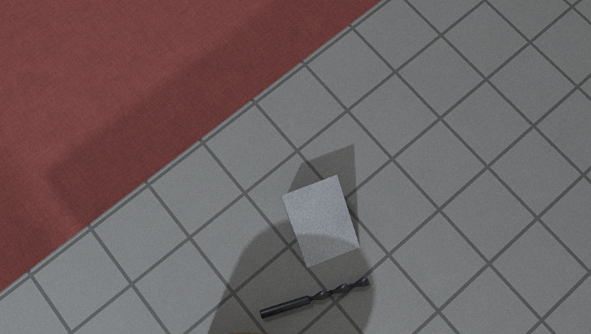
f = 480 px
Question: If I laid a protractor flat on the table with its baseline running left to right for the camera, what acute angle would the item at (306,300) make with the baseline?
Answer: 17°

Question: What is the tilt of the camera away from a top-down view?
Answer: 15°

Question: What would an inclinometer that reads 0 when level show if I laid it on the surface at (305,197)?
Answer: 29°

